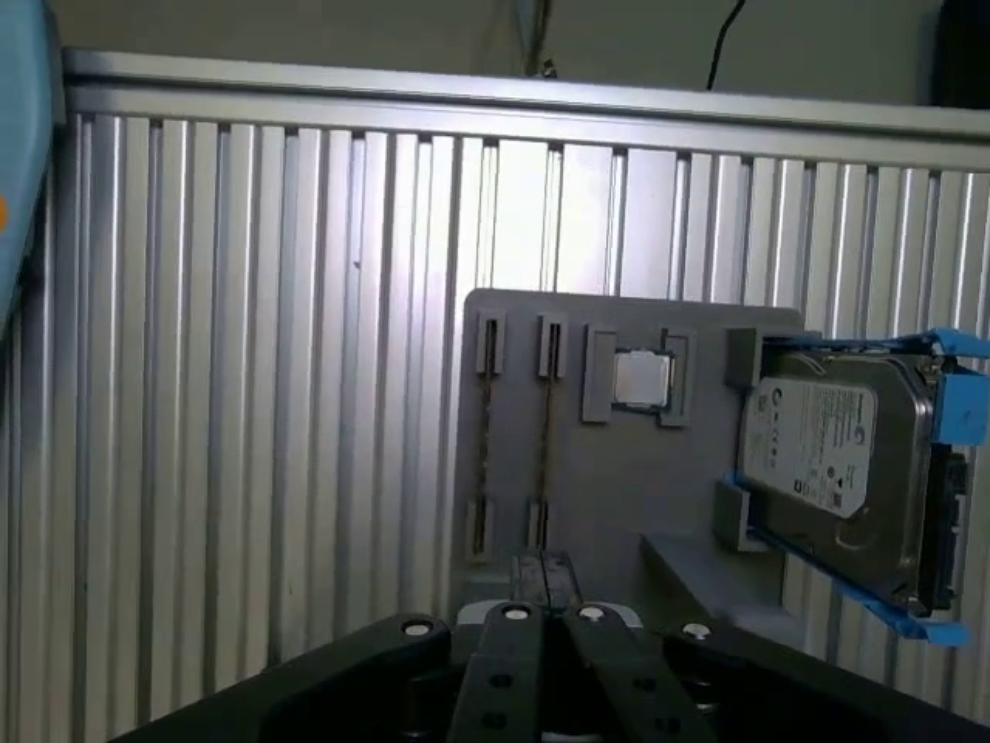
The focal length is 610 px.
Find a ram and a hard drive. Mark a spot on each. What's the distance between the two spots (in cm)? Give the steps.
Ram: at (546, 441), depth ≈ 36.6 cm
Hard drive: at (836, 466), depth ≈ 27.6 cm
Offset in the image plane ≈ 12.4 cm
Depth offset = 36.6 - 27.6 = 9.0 cm
Straight-line distance = √(offset in the image plane² + depth offset²) = √(12.4² + 9.0²) = 15.3 cm
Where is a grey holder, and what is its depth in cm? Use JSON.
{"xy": [619, 496], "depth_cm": 37.3}
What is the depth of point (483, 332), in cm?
34.4
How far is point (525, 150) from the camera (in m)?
0.37
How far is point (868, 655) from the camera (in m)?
0.39
